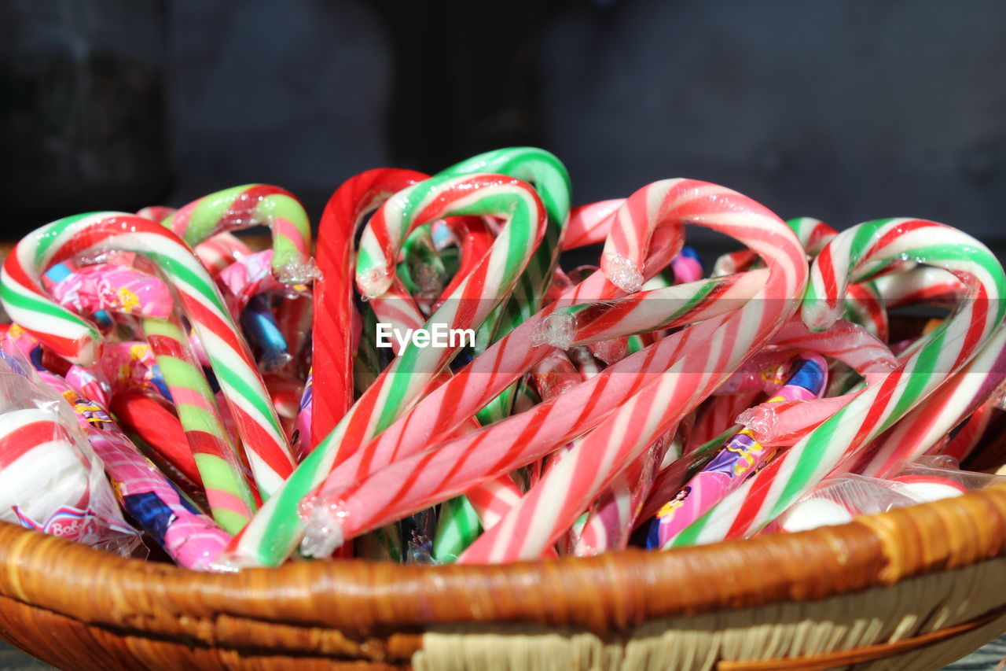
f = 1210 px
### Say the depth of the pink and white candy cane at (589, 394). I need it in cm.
26.2

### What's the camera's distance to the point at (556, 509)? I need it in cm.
24.1

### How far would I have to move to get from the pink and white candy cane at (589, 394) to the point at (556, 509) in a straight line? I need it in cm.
3.1

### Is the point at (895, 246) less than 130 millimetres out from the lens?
No

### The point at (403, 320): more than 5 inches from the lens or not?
Yes

